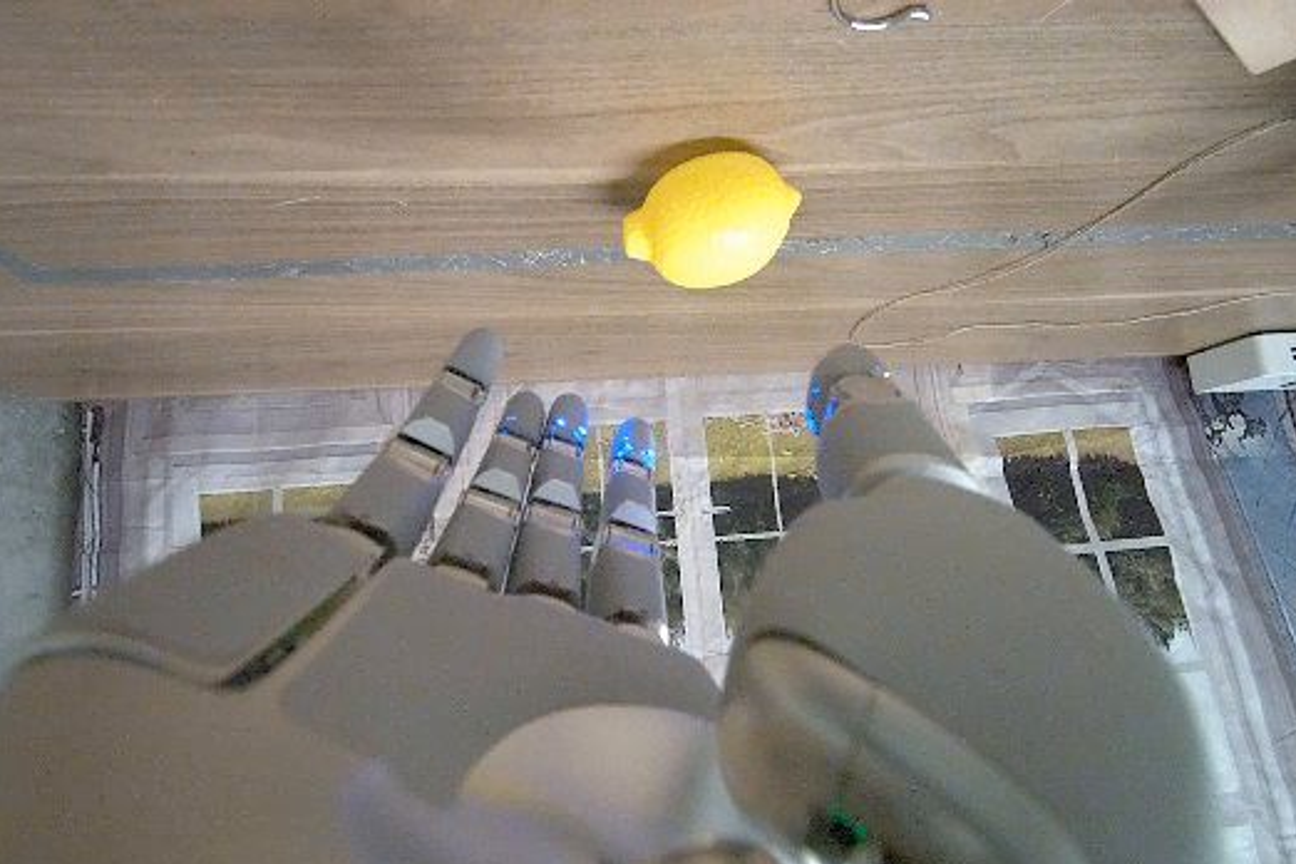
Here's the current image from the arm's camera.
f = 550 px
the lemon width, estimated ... 6.6 centimetres
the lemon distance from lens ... 26.3 centimetres
